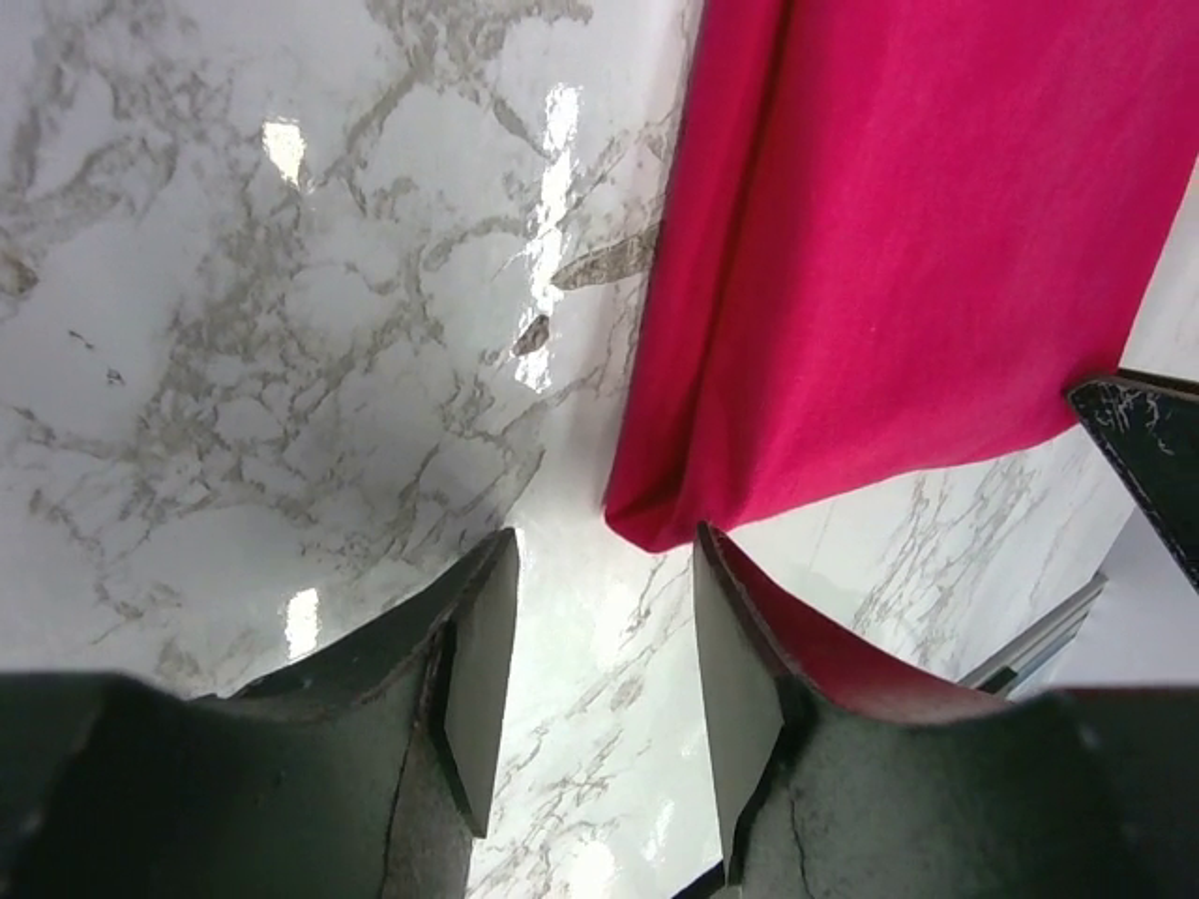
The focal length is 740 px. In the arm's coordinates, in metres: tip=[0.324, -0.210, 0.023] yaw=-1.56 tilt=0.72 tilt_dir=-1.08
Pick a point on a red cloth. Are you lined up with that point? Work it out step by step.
Red cloth: at (926, 191)
Where the gripper would land, going straight down: (559, 509)
Error right in the image ≈ 0.096 m
Error up in the image ≈ 0.056 m
Image right, in the arm's axes = (cos(yaw), sin(yaw)) = (cos(-1.56), sin(-1.56)) = (0.011, -1.000)
Image up, in the arm's axes = (-sin(yaw), cos(yaw)) = (1.000, 0.011)
Move = error right * image right + error up * image up = 0.096 * (0.011, -1.000) + 0.056 * (1.000, 0.011) = (0.057, -0.095) m
Target = tip + move = (0.324, -0.210) + (0.057, -0.095) = (0.381, -0.305) m
Distance to move = sqrt(0.057^2 + (-0.095)^2) = 0.111 m
Lined up (within 0.02 m)? 0.111 >= 0.02, so no
